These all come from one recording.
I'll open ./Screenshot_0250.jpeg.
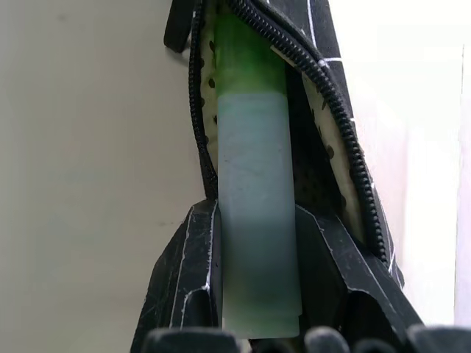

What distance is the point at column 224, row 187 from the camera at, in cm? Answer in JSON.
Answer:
{"answer_cm": 8.4}
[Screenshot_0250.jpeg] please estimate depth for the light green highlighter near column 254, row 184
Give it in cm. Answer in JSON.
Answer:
{"answer_cm": 8.3}
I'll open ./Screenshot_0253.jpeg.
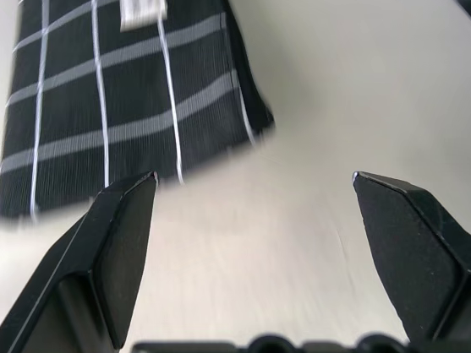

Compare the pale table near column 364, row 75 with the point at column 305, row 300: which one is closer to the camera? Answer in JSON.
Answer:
{"answer": "point at column 305, row 300"}
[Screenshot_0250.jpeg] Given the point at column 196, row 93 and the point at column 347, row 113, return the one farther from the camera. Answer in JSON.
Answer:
{"answer": "point at column 196, row 93"}
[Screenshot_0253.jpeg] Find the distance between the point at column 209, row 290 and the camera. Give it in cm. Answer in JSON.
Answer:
{"answer_cm": 12.1}
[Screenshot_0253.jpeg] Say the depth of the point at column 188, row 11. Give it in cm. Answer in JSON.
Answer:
{"answer_cm": 15.9}
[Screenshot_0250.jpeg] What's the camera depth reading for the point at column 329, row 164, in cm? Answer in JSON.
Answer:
{"answer_cm": 8.2}
